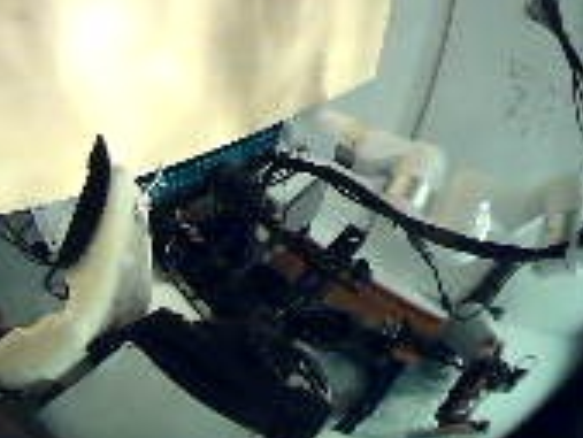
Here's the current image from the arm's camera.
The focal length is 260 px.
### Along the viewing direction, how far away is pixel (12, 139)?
13.9 centimetres

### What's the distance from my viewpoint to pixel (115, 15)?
12.8 centimetres

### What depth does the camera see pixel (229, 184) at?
48.4 centimetres

